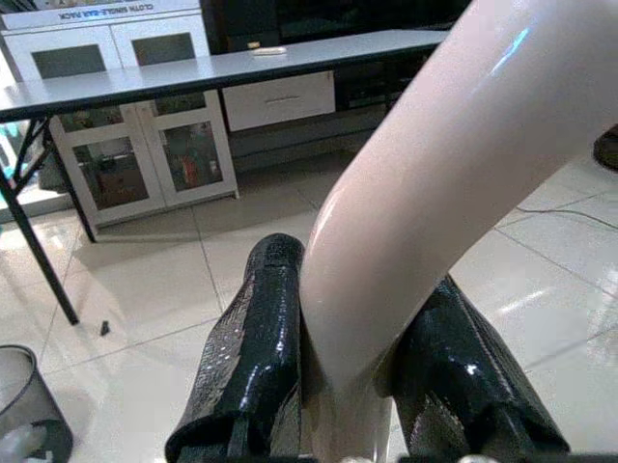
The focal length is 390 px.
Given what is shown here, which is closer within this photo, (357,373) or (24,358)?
(357,373)

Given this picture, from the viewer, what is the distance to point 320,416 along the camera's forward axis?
0.237 feet

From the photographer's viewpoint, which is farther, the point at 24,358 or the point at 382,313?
the point at 24,358

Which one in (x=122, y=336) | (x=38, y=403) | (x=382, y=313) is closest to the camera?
(x=382, y=313)

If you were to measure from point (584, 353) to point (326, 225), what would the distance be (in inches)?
43.74

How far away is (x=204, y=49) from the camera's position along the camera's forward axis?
149.1cm

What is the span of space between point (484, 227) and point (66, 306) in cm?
136.1

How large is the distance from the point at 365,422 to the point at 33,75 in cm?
168.2

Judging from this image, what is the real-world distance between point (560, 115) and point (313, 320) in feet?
0.188

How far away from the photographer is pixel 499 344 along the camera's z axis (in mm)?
61

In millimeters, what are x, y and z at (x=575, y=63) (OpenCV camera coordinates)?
(46, -28, 66)

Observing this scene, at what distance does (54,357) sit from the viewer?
109.8cm

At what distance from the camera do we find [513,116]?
71 mm

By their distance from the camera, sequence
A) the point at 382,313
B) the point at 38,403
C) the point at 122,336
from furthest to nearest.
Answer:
the point at 122,336
the point at 38,403
the point at 382,313

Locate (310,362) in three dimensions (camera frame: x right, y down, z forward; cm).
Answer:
(0.1, 2.3, 6.8)

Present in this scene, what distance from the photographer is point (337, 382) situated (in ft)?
0.221

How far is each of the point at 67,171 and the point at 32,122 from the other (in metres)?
0.542

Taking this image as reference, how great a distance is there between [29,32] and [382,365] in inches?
65.90

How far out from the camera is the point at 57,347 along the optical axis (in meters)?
1.129

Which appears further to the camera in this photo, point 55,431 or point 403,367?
point 55,431

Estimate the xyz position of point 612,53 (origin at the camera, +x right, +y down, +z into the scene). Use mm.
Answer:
(50, -29, 64)

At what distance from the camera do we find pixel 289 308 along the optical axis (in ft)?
0.211

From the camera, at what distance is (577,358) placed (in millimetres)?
904
